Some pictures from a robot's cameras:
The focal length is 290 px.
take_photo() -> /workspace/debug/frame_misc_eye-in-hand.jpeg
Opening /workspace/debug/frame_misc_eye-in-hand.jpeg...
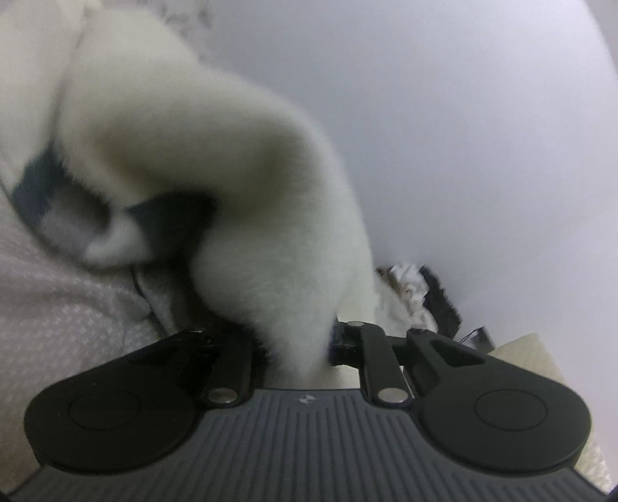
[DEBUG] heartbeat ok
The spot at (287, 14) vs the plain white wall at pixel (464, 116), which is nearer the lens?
the spot at (287, 14)

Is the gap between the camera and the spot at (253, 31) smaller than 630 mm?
no

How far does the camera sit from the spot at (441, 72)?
946 mm

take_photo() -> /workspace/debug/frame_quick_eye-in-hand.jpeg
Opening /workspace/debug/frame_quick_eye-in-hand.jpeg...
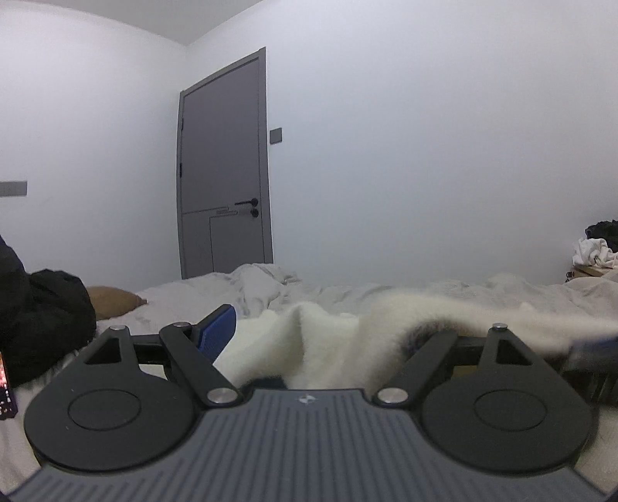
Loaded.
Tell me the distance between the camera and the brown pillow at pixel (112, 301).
656 mm

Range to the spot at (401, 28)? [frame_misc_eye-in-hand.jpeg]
880 mm

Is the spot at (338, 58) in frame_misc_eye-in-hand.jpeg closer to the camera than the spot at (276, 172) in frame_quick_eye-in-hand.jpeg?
yes

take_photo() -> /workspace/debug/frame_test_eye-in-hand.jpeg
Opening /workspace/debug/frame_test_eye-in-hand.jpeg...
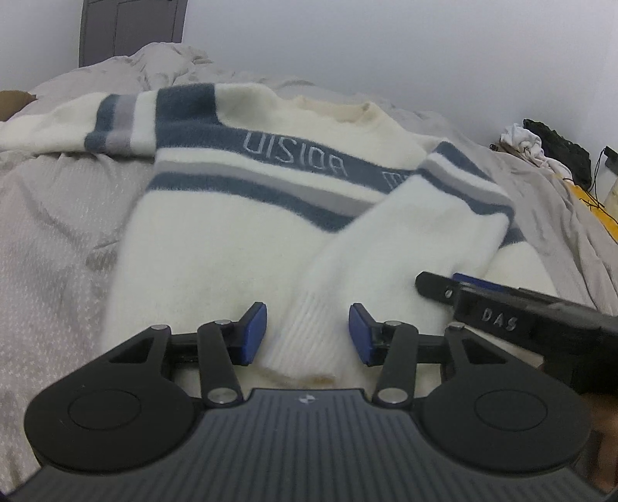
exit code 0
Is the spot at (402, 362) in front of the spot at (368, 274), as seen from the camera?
yes

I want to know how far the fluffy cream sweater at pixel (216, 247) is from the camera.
184 mm

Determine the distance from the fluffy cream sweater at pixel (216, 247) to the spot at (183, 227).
29 mm

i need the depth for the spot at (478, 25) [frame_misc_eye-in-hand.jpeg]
816 mm

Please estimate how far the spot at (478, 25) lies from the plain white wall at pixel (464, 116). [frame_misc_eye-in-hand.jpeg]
458 mm

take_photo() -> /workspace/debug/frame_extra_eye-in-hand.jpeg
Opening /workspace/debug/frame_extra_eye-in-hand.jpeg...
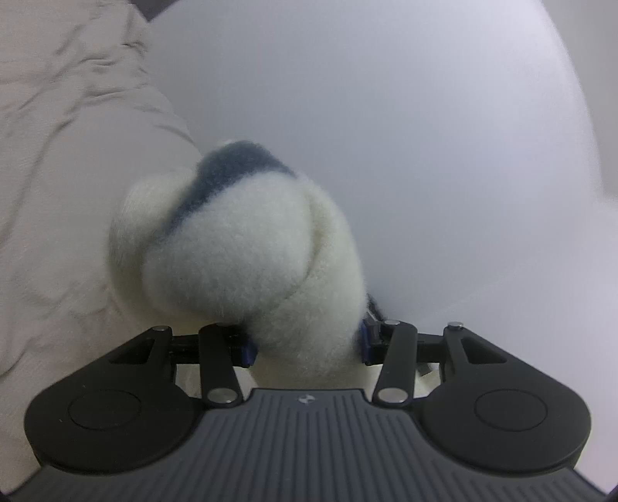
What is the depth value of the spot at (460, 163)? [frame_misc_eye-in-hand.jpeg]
1103 mm

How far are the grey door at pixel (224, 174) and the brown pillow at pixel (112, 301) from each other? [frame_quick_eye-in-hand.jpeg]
1285 mm

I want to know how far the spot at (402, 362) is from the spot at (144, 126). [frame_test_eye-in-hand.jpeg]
364 mm

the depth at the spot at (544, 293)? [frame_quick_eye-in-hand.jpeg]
551 mm

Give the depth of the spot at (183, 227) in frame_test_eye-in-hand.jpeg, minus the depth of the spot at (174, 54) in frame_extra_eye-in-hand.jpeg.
-831 mm

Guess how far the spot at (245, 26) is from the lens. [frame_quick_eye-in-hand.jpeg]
1649 mm

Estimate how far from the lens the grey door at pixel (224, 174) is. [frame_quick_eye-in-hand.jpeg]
1785 mm

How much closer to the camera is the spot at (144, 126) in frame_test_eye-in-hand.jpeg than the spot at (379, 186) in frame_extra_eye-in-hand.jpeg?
930 mm

